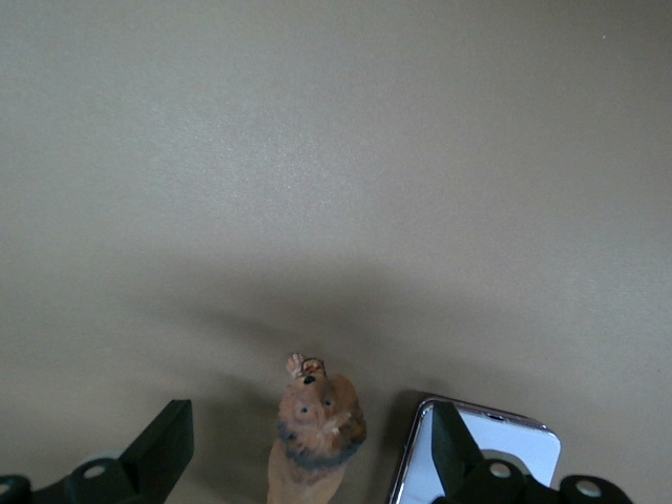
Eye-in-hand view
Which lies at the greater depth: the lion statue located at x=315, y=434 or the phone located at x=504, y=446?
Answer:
the phone
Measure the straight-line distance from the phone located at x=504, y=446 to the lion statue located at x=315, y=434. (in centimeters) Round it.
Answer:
12 centimeters
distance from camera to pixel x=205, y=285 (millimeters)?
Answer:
198 millimeters
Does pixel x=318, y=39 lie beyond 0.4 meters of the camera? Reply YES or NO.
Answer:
NO
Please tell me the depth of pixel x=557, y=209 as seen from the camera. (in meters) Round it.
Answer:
0.21 meters
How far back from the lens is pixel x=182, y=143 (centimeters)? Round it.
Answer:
19 centimeters
